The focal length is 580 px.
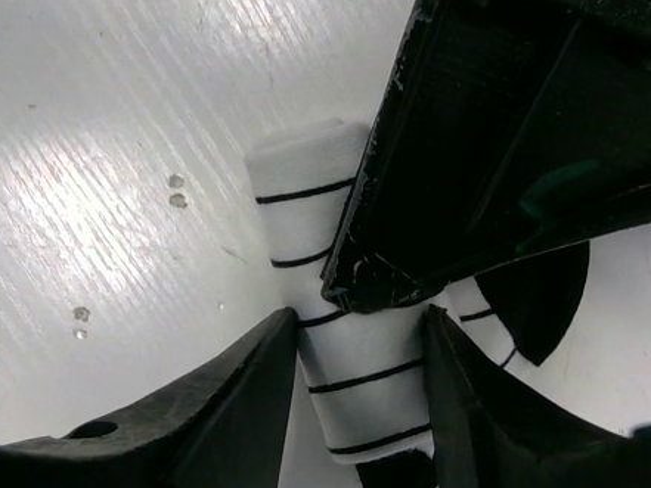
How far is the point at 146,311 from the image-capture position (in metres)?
0.159

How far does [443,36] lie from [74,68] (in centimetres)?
10.6

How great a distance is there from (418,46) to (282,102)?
72 mm

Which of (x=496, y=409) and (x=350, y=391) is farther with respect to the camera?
(x=350, y=391)

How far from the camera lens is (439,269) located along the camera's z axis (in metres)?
0.124

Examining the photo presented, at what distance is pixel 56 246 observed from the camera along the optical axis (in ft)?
0.516

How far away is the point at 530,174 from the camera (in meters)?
0.106

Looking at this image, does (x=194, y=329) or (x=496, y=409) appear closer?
(x=496, y=409)

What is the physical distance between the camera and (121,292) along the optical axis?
0.521ft

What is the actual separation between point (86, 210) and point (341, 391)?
0.082 meters

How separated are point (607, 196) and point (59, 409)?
144 millimetres

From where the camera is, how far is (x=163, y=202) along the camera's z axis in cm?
15.9

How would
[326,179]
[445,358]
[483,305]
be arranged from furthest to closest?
[483,305] > [326,179] > [445,358]

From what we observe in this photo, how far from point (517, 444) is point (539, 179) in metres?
0.058

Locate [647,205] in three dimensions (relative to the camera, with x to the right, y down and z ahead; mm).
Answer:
(59, -7, 101)

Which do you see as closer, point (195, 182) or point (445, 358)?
point (445, 358)

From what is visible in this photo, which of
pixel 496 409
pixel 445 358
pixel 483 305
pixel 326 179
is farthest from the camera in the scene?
pixel 483 305

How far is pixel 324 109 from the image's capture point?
6.41 inches

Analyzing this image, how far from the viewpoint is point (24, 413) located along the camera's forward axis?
0.157m

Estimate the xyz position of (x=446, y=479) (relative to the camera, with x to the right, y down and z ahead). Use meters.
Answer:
(0.022, 0.042, 0.102)

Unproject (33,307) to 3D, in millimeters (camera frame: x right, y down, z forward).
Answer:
(-75, 17, 157)

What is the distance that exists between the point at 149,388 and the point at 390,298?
0.073 meters

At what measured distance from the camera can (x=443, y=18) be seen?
0.092 m
